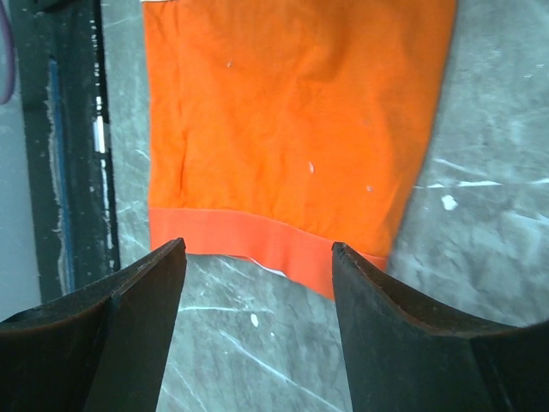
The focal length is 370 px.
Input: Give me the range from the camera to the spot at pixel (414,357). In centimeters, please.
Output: 6.2 centimeters.
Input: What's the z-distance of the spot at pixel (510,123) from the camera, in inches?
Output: 6.7 inches.
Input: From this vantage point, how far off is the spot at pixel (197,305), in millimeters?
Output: 276 millimeters.
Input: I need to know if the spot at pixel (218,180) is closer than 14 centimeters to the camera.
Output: No.
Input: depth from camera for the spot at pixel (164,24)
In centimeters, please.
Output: 25.0 centimeters.
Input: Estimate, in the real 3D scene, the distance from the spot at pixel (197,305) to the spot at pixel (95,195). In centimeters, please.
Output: 13.9 centimeters.
